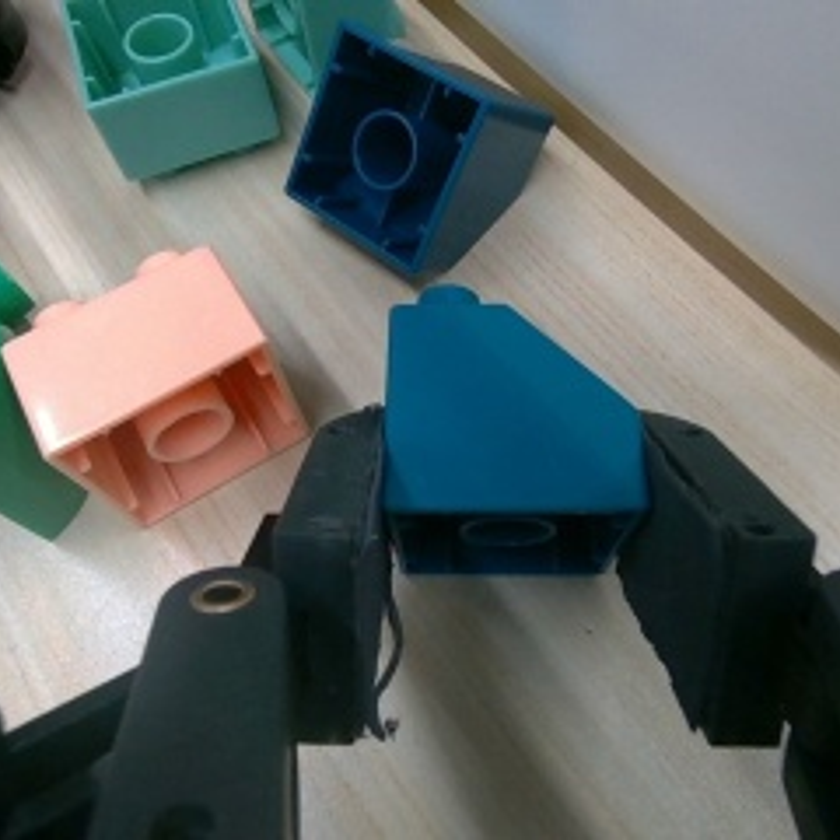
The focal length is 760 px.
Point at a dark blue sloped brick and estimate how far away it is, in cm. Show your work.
Position in the image: (505, 435)
Endpoints: (386, 430), (642, 430)
Apparent size = 642 − 386 = 256 px
Physical size ≈ 2.9 cm
Depth = focal length × physical size / apparent size = 760 × 2.9 / 256 = 8.6 cm
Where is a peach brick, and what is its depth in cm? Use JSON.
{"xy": [159, 404], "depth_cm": 10.1}
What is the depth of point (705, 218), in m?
0.13
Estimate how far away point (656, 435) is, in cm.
8.7
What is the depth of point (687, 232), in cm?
14.3
